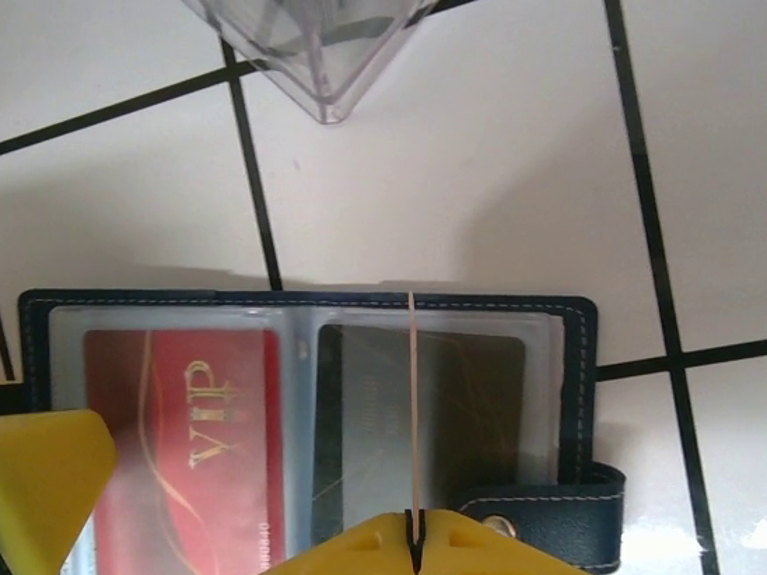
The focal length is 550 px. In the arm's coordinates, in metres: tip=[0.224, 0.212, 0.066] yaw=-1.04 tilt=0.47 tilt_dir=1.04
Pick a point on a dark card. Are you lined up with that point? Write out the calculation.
Dark card: pixel (441, 421)
Going straight down, the gripper lands at: (462, 464)
Error right in the image ≈ -0.005 m
Error up in the image ≈ 0.011 m
Image right, in the arm's axes = (cos(yaw), sin(yaw)) = (cos(-1.04), sin(-1.04)) = (0.506, -0.862)
Image up, in the arm's axes = (-sin(yaw), cos(yaw)) = (0.862, 0.506)
Move = error right × image right + error up × image up = -0.005 × (0.506, -0.862) + 0.011 × (0.862, 0.506) = (0.007, 0.010) m
Goal = tip + move = (0.224, 0.212) + (0.007, 0.010) = (0.231, 0.222) m
Distance to move = √(0.007² + 0.010²) = 0.012 m
Lined up (within 0.02 m)? 0.012 < 0.02, so yes
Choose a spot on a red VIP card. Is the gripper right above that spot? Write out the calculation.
Red VIP card: pixel (184, 477)
Going straight down, the gripper lands at: (462, 464)
Error right in the image ≈ -0.076 m
Error up in the image ≈ -0.005 m
Image right, in the arm's axes = (cos(yaw), sin(yaw)) = (cos(-1.04), sin(-1.04)) = (0.506, -0.862)
Image up, in the arm's axes = (-sin(yaw), cos(yaw)) = (0.862, 0.506)
Move = error right × image right + error up × image up = -0.076 × (0.506, -0.862) + (-0.005) × (0.862, 0.506) = (-0.043, 0.063) m
Goal = tip + move = (0.224, 0.212) + (-0.043, 0.063) = (0.181, 0.275) m
Distance to move = √((-0.043)² + 0.063²) = 0.076 m
Lined up (within 0.02 m)? 0.076 ≥ 0.02, so no
